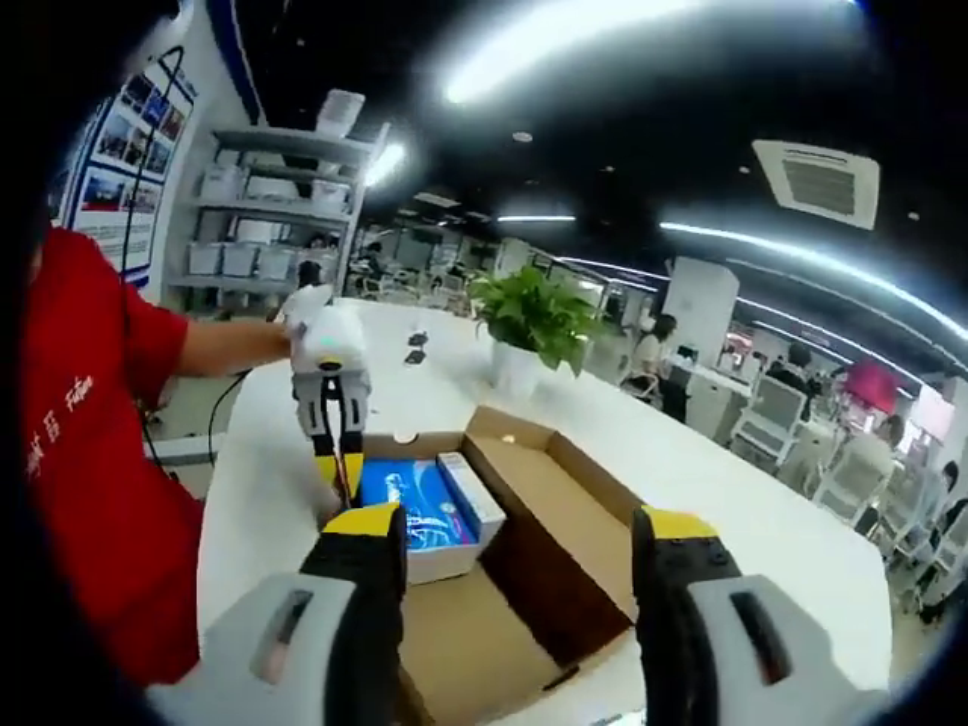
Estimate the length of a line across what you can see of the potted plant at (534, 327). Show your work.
Physical span ≈ 26.1 cm
Opposite edges: (494, 339), (594, 311)
Span in the image = √((594 − 494)² + (339 − 311)²) = 104 px
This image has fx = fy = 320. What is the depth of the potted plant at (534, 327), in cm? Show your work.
Distance = focal length × physical span ÷ span in the image = 320 × 26.1 ÷ 104 = 80.3 cm
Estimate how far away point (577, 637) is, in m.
0.20
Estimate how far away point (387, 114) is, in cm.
235.9
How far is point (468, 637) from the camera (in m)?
0.20
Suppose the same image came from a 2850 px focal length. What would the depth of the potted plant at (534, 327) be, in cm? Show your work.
Distance = focal length × physical span ÷ span in the image = 2850 × 26.1 ÷ 104 = 715.2 cm
